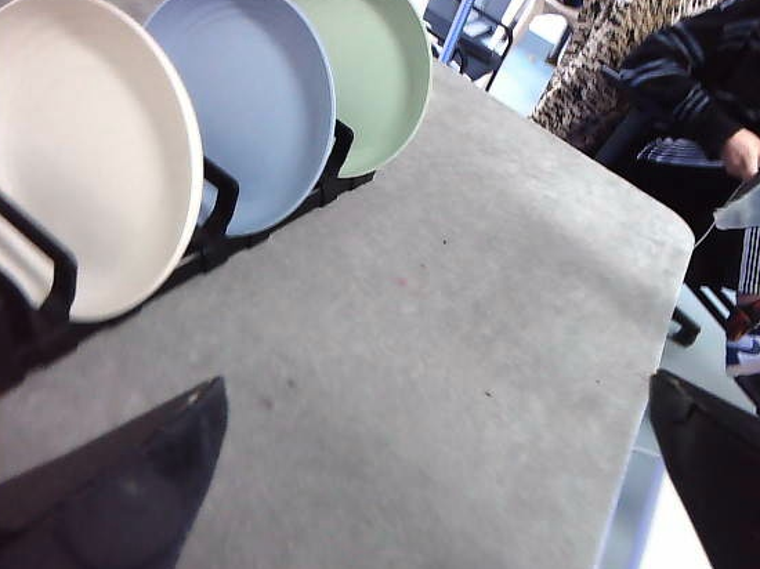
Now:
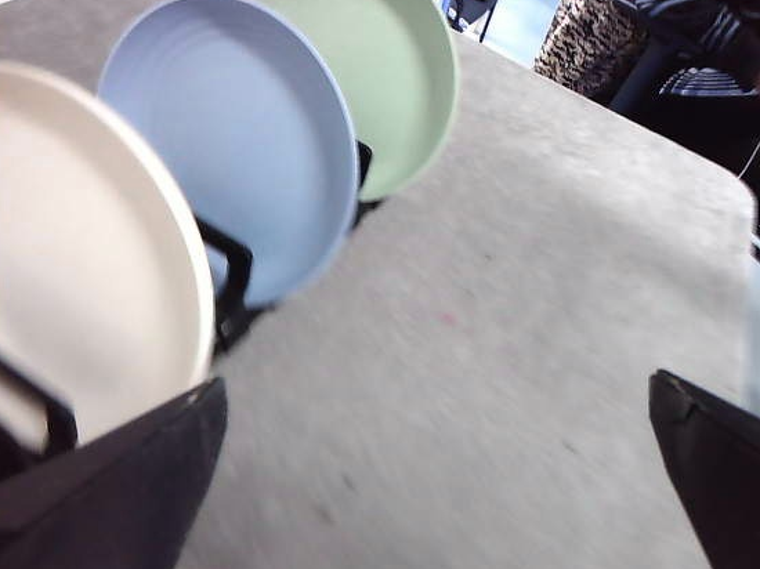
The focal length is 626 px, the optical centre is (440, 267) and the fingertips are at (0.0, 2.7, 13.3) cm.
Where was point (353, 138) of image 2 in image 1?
[334, 108]
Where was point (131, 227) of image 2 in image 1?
[147, 134]
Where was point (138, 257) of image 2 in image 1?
[147, 160]
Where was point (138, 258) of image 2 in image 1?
[147, 161]
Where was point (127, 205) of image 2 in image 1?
[147, 116]
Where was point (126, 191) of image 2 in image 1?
[148, 104]
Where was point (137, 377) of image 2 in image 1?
[128, 260]
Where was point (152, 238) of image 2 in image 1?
[162, 143]
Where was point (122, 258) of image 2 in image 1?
[134, 160]
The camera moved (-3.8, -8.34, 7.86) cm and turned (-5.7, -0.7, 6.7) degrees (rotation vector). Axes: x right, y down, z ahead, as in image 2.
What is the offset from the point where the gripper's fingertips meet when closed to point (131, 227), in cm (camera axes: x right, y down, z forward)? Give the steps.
Same point in image 1: (147, 134)
Lens distortion: small
With the camera's turn undone = (147, 134) rotated by (5.7, 0.7, -6.7) degrees = (132, 104)
Parallax in y = 104 − 227 = -123 px
Pixels from centre = 104 − 267 = -163 px
Depth = (focal length × move down − pixels from centre × move ahead) ÷ parallax = (626 × (-8.34) − (-163) × 7.86) ÷ (-123) = (-5220.84 − (-1281.18)) ÷ (-123) = -3939.66 ÷ (-123) = 32.0 cm
Right of the camera ≈ -15.6 cm
Down from the camera ≈ -2.0 cm
Offset = (right, down, depth) − fingertips = (-15.6, -2.0, 32.0) − (0.0, 2.7, 13.3) = (-15.6, -4.7, 18.7) cm
Would closing now pinch that exact spot? no
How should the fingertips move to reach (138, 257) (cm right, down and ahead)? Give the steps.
Same point in image 1: (147, 160)
Lens distortion: small
With the camera's turn undone = (147, 160) rotated by (5.7, 0.7, -6.7) degrees = (136, 131)
Parallax in y = 131 − 257 = -126 px
Pixels from centre = 131 − 267 = -136 px
Depth = (focal length × move down − pixels from centre × move ahead) ÷ parallax = (626 × (-8.34) − (-136) × 7.86) ÷ (-126) = (-5220.84 − (-1068.96)) ÷ (-126) = -4151.88 ÷ (-126) = 33.0 cm
Right of the camera ≈ -15.7 cm
Down from the camera ≈ -0.5 cm
Offset = (right, down, depth) − fingertips = (-15.7, -0.5, 33.0) − (0.0, 2.7, 13.3) = (-15.7, -3.2, 19.7) cm
Would closing now pinch that exact spot? no
